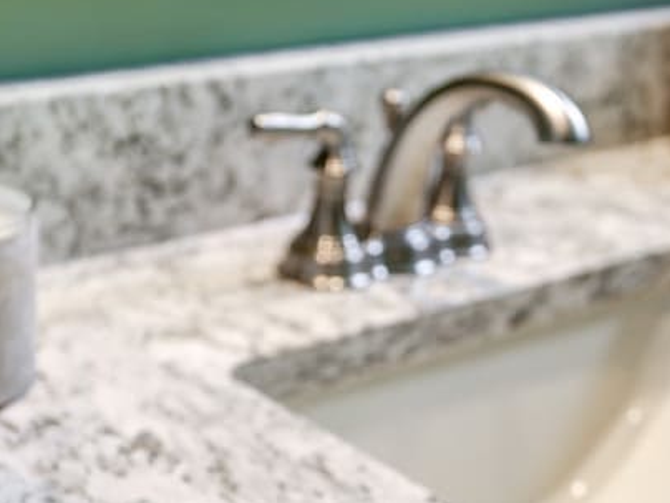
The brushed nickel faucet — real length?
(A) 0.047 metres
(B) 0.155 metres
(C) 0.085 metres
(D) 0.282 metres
(B) 0.155 metres
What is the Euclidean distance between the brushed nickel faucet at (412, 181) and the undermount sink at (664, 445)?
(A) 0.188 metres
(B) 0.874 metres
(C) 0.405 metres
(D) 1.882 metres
(A) 0.188 metres
